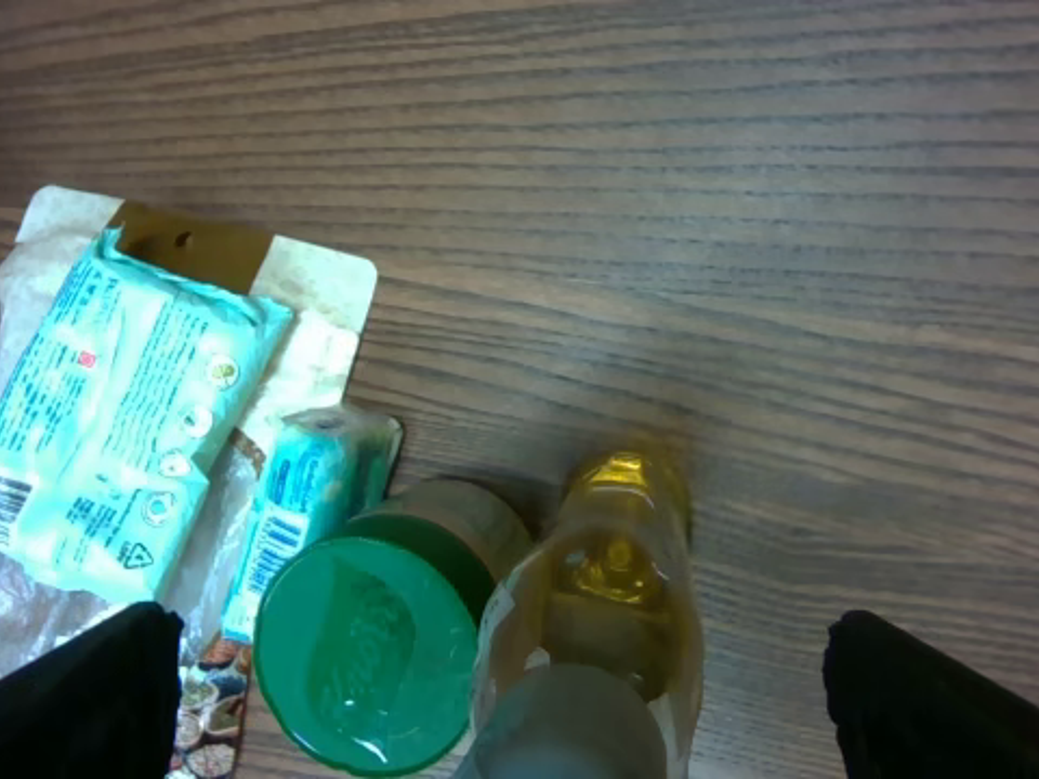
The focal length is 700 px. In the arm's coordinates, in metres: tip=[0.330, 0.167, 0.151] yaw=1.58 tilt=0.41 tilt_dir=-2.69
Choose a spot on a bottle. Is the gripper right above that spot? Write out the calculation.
Bottle: at (589, 658)
Spot straight below the gripper: (551, 567)
Offset right in the picture ≈ 0.009 m
Offset up in the picture ≈ -0.009 m
Picture right, in the arm's axes = (cos(yaw), sin(yaw)) = (cos(1.58), sin(1.58)) = (-0.009, 1.000)
Picture up, in the arm's axes = (-sin(yaw), cos(yaw)) = (-1.000, -0.009)
Move = offset right × picture right + offset up × picture up = 0.009 × (-0.009, 1.000) + (-0.009) × (-1.000, -0.009) = (0.009, 0.009) m
Goal = tip + move = (0.330, 0.167) + (0.009, 0.009) = (0.339, 0.176) m
Distance to move = √(0.009² + 0.009²) = 0.013 m
Lined up (within 0.02 m)? 0.013 < 0.02, so yes
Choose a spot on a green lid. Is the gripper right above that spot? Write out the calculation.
Green lid: at (362, 628)
Spot straight below the gripper: (551, 567)
Offset right in the picture ≈ -0.055 m
Offset up in the picture ≈ -0.034 m
Picture right, in the arm's axes = (cos(yaw), sin(yaw)) = (cos(1.58), sin(1.58)) = (-0.009, 1.000)
Picture up, in the arm's axes = (-sin(yaw), cos(yaw)) = (-1.000, -0.009)
Move = offset right × picture right + offset up × picture up = -0.055 × (-0.009, 1.000) + (-0.034) × (-1.000, -0.009) = (0.034, -0.055) m
Goal = tip + move = (0.330, 0.167) + (0.034, -0.055) = (0.364, 0.112) m
Distance to move = √(0.034² + (-0.055)²) = 0.065 m
Lined up (within 0.02 m)? 0.065 ≥ 0.02, so no
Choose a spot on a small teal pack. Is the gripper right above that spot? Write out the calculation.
Small teal pack: at (323, 483)
Spot straight below the gripper: (551, 567)
Offset right in the picture ≈ -0.082 m
Offset up in the picture ≈ -0.003 m
Picture right, in the arm's axes = (cos(yaw), sin(yaw)) = (cos(1.58), sin(1.58)) = (-0.009, 1.000)
Picture up, in the arm's axes = (-sin(yaw), cos(yaw)) = (-1.000, -0.009)
Move = offset right × picture right + offset up × picture up = -0.082 × (-0.009, 1.000) + (-0.003) × (-1.000, -0.009) = (0.004, -0.082) m
Goal = tip + move = (0.330, 0.167) + (0.004, -0.082) = (0.334, 0.085) m
Distance to move = √(0.004² + (-0.082)²) = 0.082 m
Lined up (within 0.02 m)? 0.082 ≥ 0.02, so no
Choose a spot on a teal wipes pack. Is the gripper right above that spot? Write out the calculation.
Teal wipes pack: at (79, 494)
Spot straight below the gripper: (551, 567)
Offset right in the picture ≈ -0.178 m
Offset up in the picture ≈ -0.013 m (measured parallel to the ground, though from here the point appears above the landing spot)
Picture right, in the arm's axes = (cos(yaw), sin(yaw)) = (cos(1.58), sin(1.58)) = (-0.009, 1.000)
Picture up, in the arm's axes = (-sin(yaw), cos(yaw)) = (-1.000, -0.009)
Move = offset right × picture right + offset up × picture up = -0.178 × (-0.009, 1.000) + (-0.013) × (-1.000, -0.009) = (0.015, -0.178) m
Goal = tip + move = (0.330, 0.167) + (0.015, -0.178) = (0.345, -0.011) m
Distance to move = √(0.015² + (-0.178)²) = 0.179 m
Lined up (within 0.02 m)? 0.179 ≥ 0.02, so no
